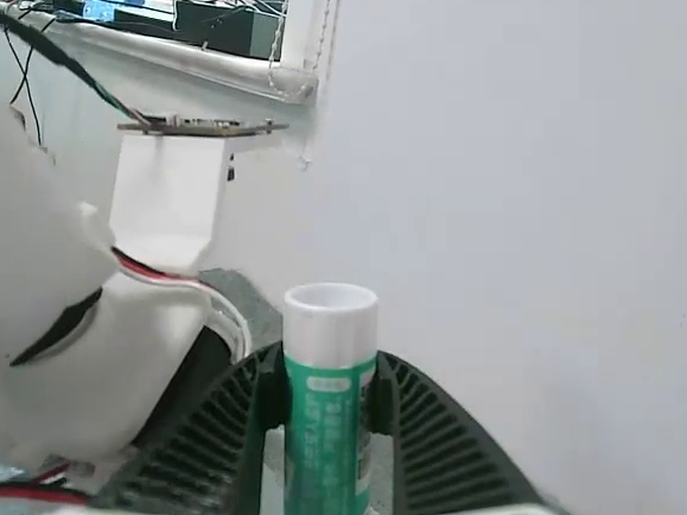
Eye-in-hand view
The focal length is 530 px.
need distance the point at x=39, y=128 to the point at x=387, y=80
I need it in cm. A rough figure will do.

Around 89 cm.

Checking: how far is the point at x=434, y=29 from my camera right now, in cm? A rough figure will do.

Around 44 cm.

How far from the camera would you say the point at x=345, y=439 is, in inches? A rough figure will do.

Around 5 in.

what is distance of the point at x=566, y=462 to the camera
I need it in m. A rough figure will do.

Around 0.41 m.

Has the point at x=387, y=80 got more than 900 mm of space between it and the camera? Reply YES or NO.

NO.

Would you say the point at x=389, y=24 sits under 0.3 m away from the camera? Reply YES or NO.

NO.

